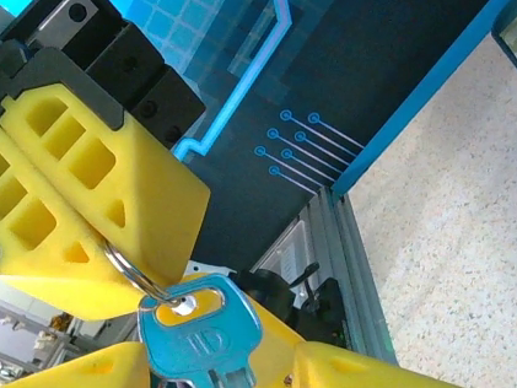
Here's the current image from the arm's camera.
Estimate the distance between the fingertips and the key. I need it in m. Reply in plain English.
Distance is 0.013 m.

